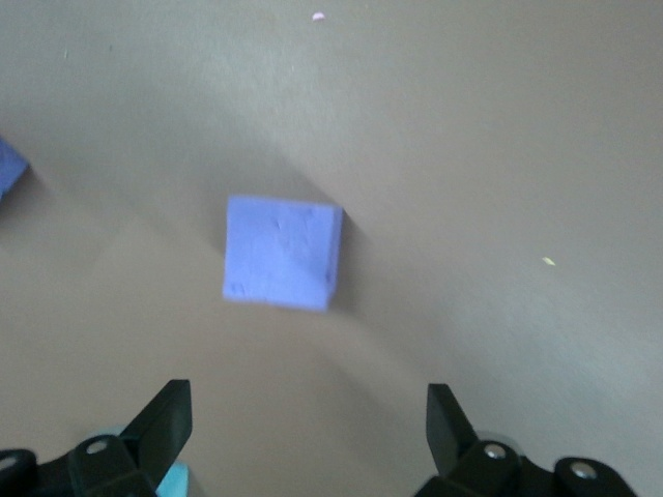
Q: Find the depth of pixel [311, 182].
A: 28.3 centimetres
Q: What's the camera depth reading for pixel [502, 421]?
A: 29.6 centimetres
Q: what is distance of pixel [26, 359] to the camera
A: 32.0 centimetres
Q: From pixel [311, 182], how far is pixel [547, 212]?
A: 16.4 centimetres
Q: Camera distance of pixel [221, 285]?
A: 29.8 centimetres
